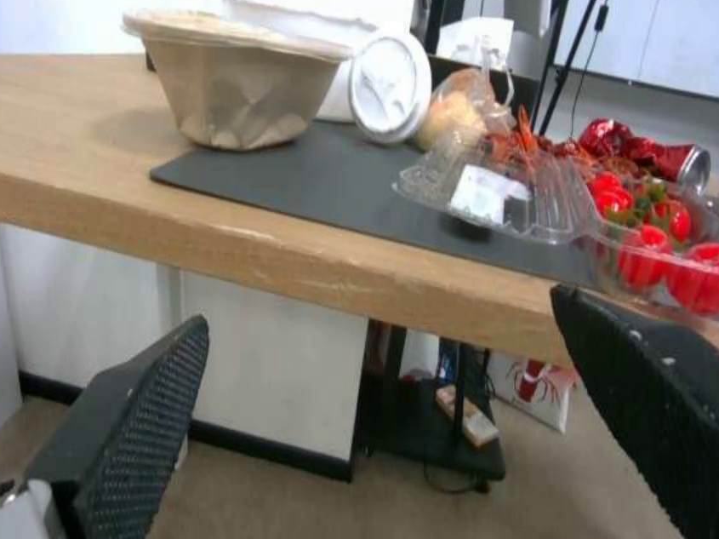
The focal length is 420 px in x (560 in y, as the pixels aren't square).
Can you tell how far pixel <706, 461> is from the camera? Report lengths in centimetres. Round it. 7 centimetres, roughly.
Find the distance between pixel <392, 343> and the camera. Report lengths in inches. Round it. The depth is 42 inches.
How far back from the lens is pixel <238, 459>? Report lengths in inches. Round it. Approximately 41 inches.
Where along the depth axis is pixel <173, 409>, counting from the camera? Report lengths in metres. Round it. About 0.09 metres from the camera.
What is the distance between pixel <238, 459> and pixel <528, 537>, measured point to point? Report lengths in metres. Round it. I'd say 0.74 metres.
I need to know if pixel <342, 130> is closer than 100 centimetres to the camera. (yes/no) yes
